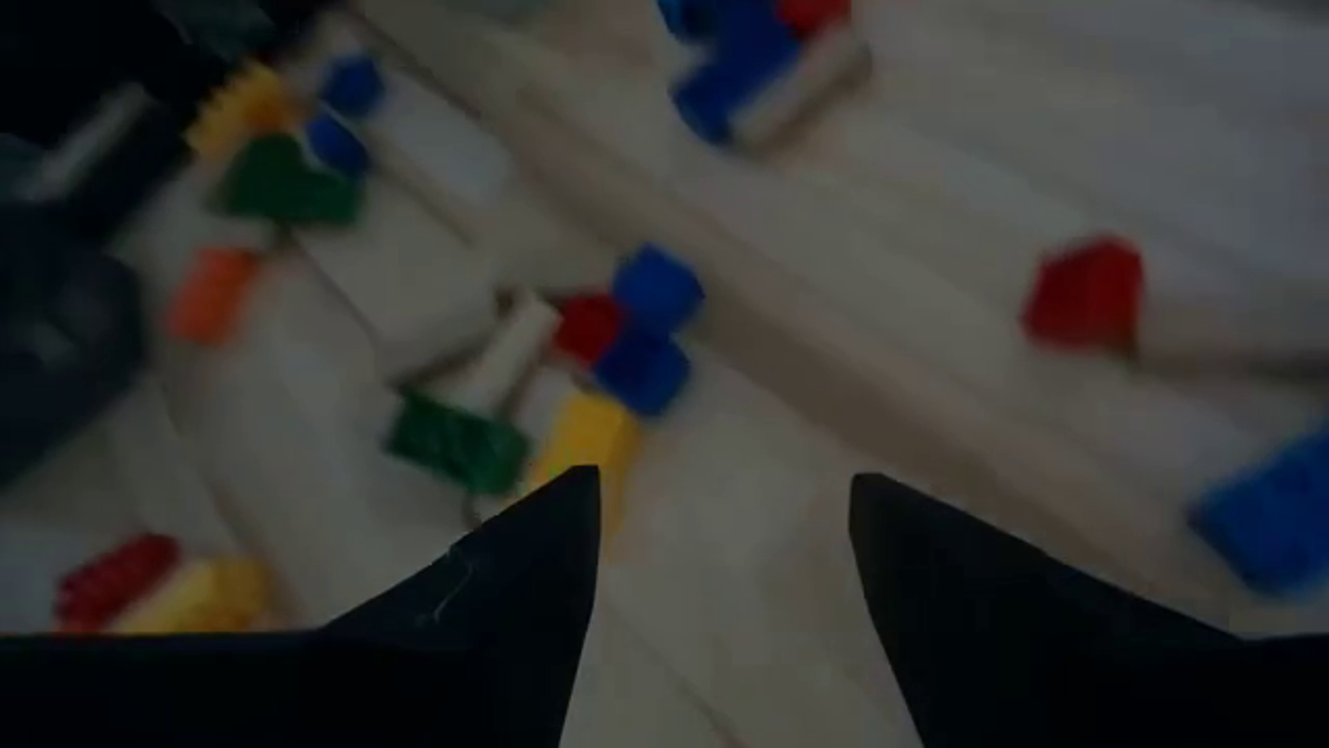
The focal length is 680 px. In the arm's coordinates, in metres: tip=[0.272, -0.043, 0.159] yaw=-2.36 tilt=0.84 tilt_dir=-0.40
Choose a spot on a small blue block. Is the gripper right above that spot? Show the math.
Small blue block: pixel (644, 366)
Going straight down, the gripper lands at: (874, 590)
Gap right in the image ≈ -0.085 m
Gap up in the image ≈ 0.096 m
Image right, in the arm's axes = (cos(yaw), sin(yaw)) = (cos(-2.36), sin(-2.36)) = (-0.710, -0.704)
Image up, in the arm's axes = (-sin(yaw), cos(yaw)) = (0.704, -0.710)
Move = gap right × image right + gap up × image up = -0.085 × (-0.710, -0.704) + 0.096 × (0.704, -0.710) = (0.128, -0.008) m
New position = tip + move = (0.272, -0.043) + (0.128, -0.008) = (0.400, -0.051) m
Distance to move = √(0.128² + (-0.008)²) = 0.128 m
Lined up (within 0.02 m)? 0.128 ≥ 0.02, so no
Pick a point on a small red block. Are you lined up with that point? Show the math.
Small red block: pixel (1082, 304)
Going straight down, the gripper lands at: (874, 590)
Gap right in the image ≈ 0.085 m
Gap up in the image ≈ 0.091 m
Image right, in the arm's axes = (cos(yaw), sin(yaw)) = (cos(-2.36), sin(-2.36)) = (-0.710, -0.704)
Image up, in the arm's axes = (-sin(yaw), cos(yaw)) = (0.704, -0.710)
Move = gap right × image right + gap up × image up = 0.085 × (-0.710, -0.704) + 0.091 × (0.704, -0.710) = (0.004, -0.124) m
New position = tip + move = (0.272, -0.043) + (0.004, -0.124) = (0.276, -0.167) m
Distance to move = √(0.004² + (-0.124)²) = 0.124 m
Lined up (within 0.02 m)? 0.124 ≥ 0.02, so no
